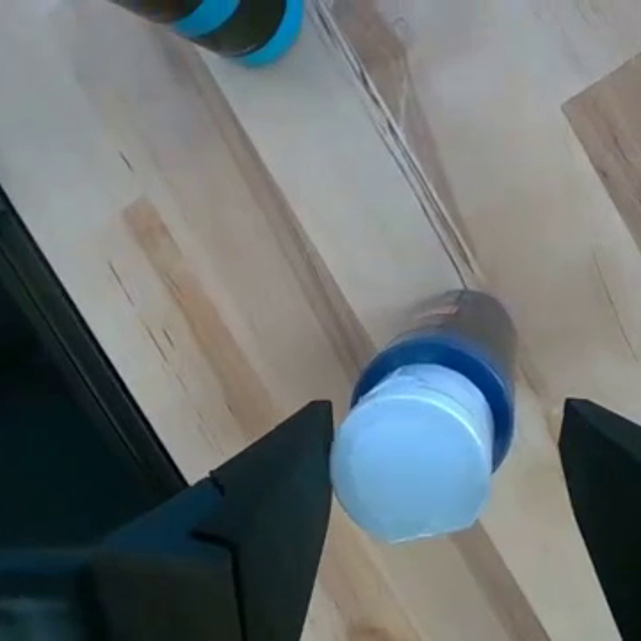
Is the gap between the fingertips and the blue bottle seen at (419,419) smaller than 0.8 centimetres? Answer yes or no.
no
